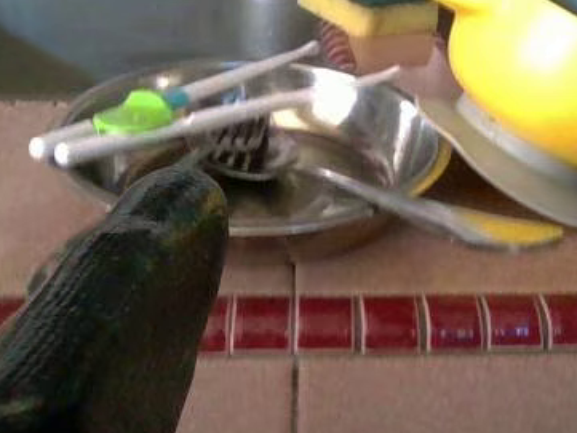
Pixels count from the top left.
Seen from the camera, the spot at x=159, y=85 lies at a depth of 277 millimeters.
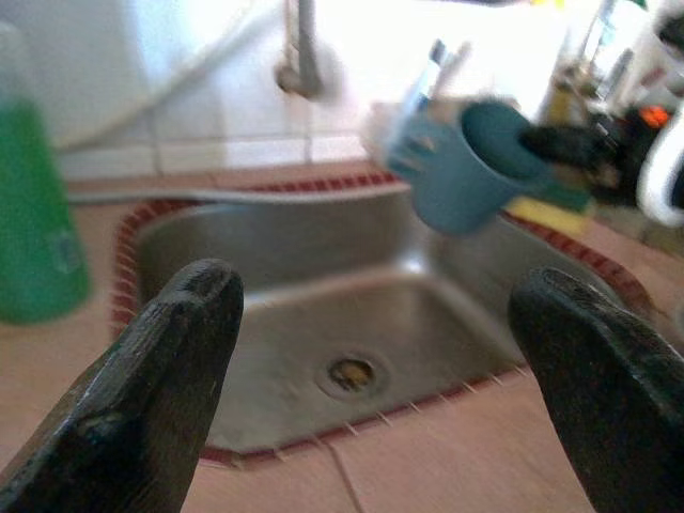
Seen from the camera, the spot at x=239, y=166 lies at a depth of 531 millimeters.
